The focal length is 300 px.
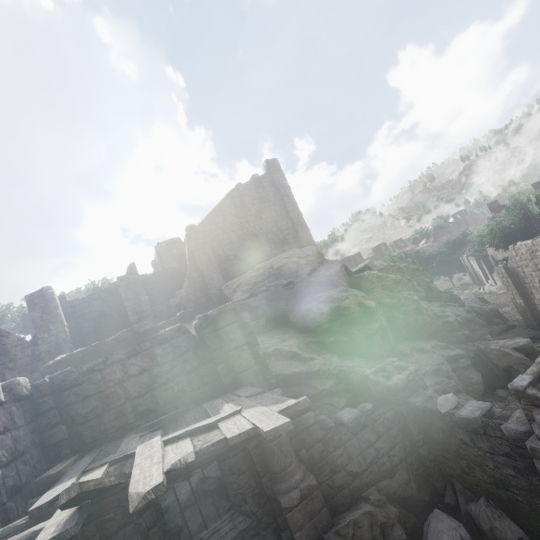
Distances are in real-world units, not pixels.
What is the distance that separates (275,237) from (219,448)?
22334mm

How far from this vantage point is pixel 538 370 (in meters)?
5.97

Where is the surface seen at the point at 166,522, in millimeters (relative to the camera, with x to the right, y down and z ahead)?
(-2415, 5953, 6924)

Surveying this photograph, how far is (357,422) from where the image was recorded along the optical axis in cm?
871

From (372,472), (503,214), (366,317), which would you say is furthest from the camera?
(503,214)

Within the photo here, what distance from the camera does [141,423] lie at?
7.03 metres

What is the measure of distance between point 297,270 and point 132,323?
1085cm

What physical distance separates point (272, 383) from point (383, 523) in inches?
167

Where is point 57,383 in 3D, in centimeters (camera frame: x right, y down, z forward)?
(-473, 254, 674)

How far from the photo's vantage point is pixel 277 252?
993 inches

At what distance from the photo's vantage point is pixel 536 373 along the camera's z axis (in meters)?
5.91

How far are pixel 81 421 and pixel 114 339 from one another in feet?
31.4

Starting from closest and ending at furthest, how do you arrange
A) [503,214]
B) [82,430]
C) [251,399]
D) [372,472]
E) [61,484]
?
[61,484] < [251,399] < [82,430] < [372,472] < [503,214]

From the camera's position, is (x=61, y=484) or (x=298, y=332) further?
(x=298, y=332)

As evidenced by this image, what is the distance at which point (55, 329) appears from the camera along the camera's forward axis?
675 inches

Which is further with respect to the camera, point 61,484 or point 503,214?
point 503,214

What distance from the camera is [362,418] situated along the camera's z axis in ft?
28.8

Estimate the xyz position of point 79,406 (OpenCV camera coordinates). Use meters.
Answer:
(-4.27, 3.08, 6.76)

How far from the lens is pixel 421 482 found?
872 cm

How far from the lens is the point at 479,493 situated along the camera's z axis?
7.70 metres

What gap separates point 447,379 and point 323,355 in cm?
632

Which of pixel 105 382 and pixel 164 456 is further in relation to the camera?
pixel 105 382

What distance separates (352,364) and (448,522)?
19.9 ft
